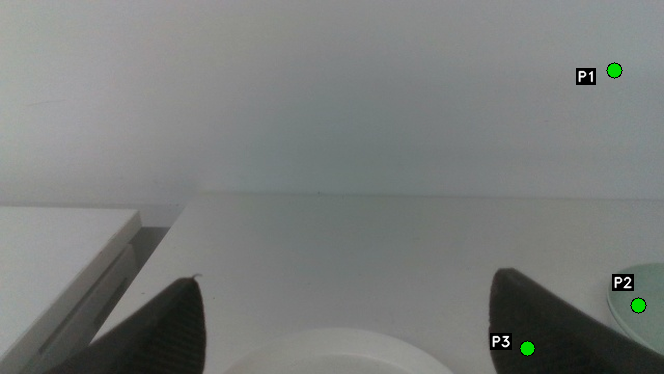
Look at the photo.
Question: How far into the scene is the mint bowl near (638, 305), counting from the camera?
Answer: Roughly 43.0 cm.

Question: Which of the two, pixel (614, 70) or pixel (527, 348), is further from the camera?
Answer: Pixel (614, 70).

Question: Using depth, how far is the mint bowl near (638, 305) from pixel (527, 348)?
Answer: Roughly 41.4 cm.

